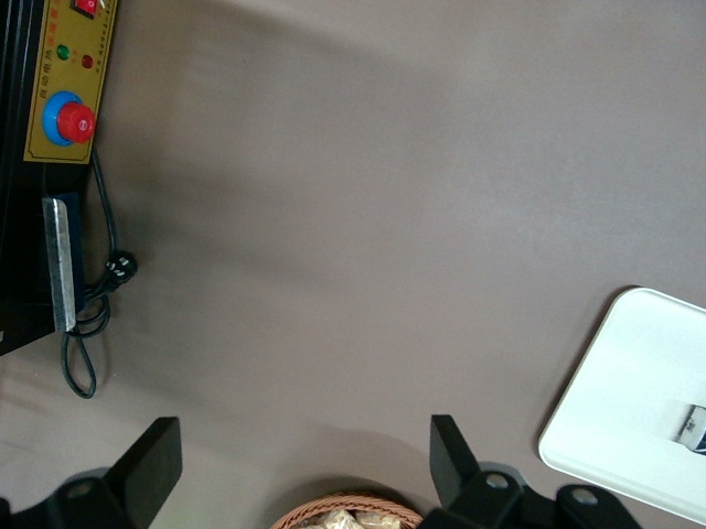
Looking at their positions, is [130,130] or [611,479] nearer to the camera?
[130,130]

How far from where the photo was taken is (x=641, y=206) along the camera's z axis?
0.493 metres

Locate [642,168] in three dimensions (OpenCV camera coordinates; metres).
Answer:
(0.327, -0.117, 0.486)

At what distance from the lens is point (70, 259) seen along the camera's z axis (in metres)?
0.465

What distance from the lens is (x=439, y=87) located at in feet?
1.574

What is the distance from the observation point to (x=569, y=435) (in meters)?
0.546

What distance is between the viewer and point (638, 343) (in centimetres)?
51.7

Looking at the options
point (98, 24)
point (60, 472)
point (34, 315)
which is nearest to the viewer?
point (98, 24)

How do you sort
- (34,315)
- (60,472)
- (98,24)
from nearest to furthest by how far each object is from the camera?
(98,24) < (34,315) < (60,472)

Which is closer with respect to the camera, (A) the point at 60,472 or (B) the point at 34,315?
(B) the point at 34,315

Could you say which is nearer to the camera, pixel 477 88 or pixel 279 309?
pixel 477 88

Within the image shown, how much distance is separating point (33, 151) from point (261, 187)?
22.6 cm

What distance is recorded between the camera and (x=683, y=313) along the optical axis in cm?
50.8

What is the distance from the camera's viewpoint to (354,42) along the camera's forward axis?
47.6cm

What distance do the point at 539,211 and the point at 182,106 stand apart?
1.428 feet

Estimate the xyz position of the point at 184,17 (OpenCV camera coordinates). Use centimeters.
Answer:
(-19.4, -28.7, 48.2)

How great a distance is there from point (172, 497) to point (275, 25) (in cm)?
64.1

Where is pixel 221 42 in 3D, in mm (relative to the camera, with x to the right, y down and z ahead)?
(-154, -260, 485)

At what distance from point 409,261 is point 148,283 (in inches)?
13.12

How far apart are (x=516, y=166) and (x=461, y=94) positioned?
0.104 metres

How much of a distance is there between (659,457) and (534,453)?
0.514ft

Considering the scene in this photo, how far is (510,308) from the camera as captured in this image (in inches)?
20.57

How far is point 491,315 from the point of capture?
52.5 cm
